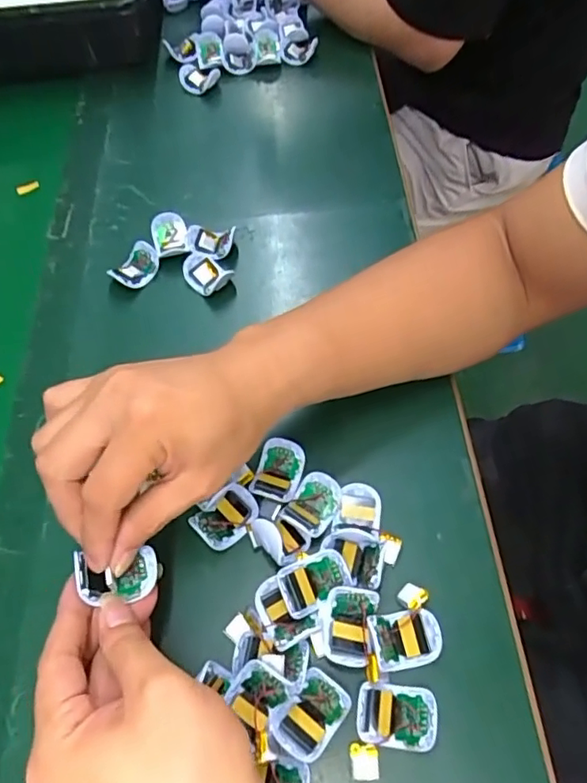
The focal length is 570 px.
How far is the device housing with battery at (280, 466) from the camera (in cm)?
38.7
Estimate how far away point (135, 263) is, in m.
0.487
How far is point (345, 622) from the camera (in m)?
0.322
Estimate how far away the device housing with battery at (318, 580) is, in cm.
34.7
